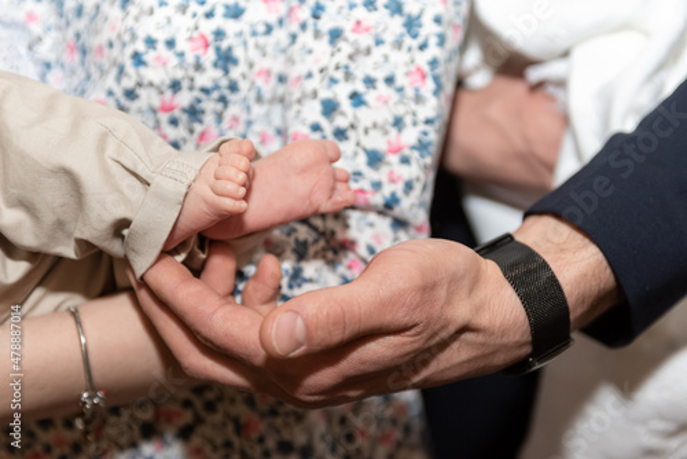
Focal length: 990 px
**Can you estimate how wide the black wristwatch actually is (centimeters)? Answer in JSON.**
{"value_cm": 2.0}

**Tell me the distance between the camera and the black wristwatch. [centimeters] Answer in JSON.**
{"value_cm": 46.6}

